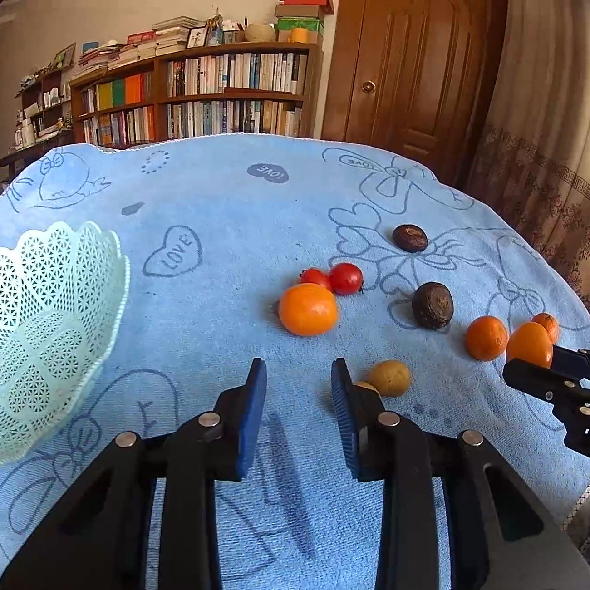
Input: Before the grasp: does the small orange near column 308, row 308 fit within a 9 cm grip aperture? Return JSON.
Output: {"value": true}
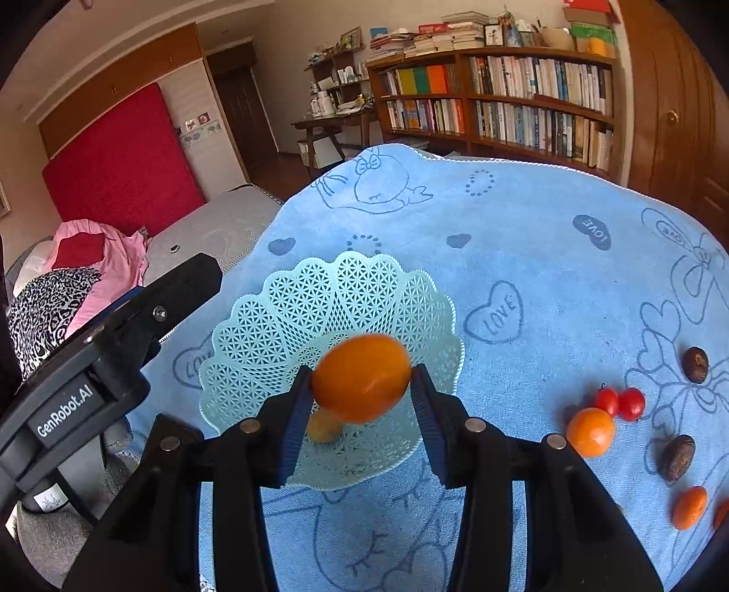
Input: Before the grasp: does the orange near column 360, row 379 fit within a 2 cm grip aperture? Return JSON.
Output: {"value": false}
